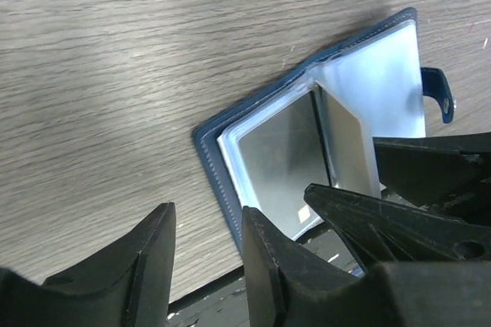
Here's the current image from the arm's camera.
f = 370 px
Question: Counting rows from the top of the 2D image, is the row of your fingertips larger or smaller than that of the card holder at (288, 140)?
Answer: larger

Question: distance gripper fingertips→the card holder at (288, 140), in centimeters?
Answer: 7.5 centimeters

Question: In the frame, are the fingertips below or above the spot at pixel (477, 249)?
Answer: above

